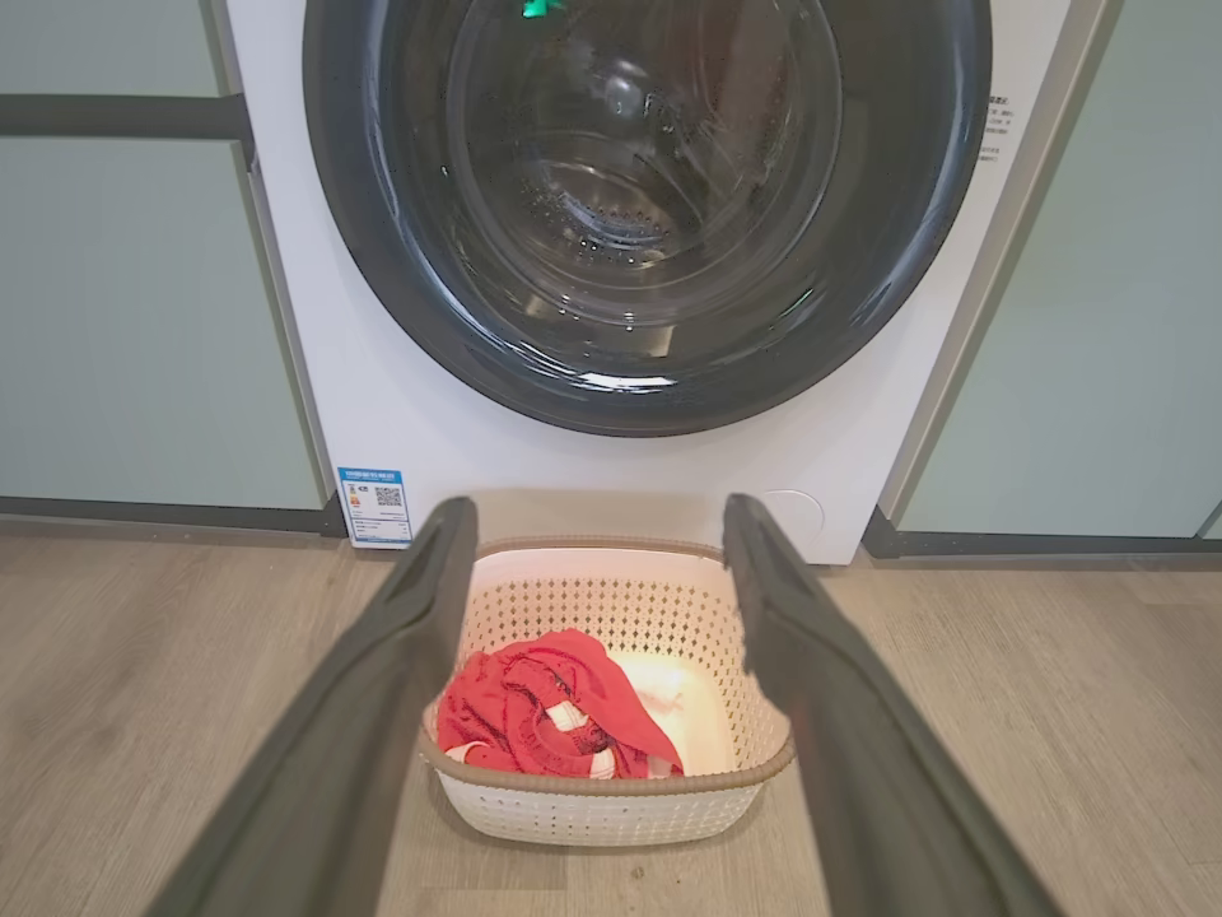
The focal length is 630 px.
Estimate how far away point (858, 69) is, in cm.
44.2
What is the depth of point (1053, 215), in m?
0.52
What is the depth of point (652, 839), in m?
0.48
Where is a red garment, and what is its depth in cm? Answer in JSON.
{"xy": [523, 679], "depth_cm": 50.6}
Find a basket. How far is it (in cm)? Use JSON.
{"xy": [642, 594], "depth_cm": 61.4}
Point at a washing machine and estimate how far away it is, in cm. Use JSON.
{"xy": [630, 205], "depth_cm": 52.7}
